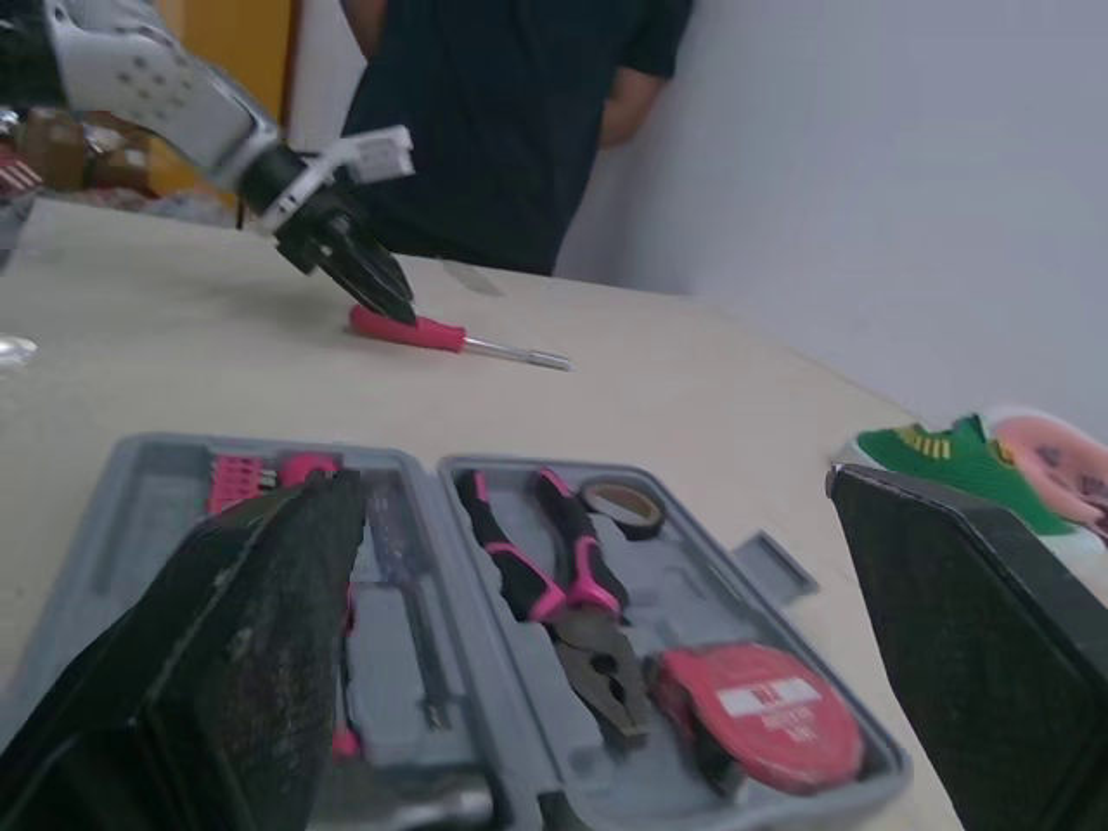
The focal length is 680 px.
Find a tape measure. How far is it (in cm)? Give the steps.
Position in the image: (755, 717)
Opposite edges: (671, 721), (851, 717)
Span in pixels = √((851 - 671)² + (721 - 717)²) = 180 px
True span ≈ 5.8 cm
Depth = focal length × true span / span in pixels = 680 × 5.8 / 180 = 21.9 cm
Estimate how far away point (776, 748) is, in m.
0.205
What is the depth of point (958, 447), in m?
0.482
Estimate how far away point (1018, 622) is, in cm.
6.1
